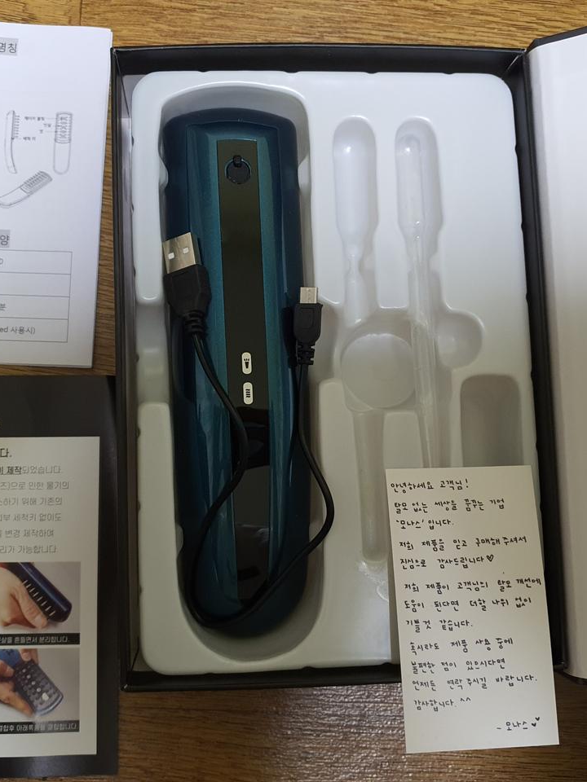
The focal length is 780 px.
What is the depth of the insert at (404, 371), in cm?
28.9
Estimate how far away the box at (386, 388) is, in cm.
28.7
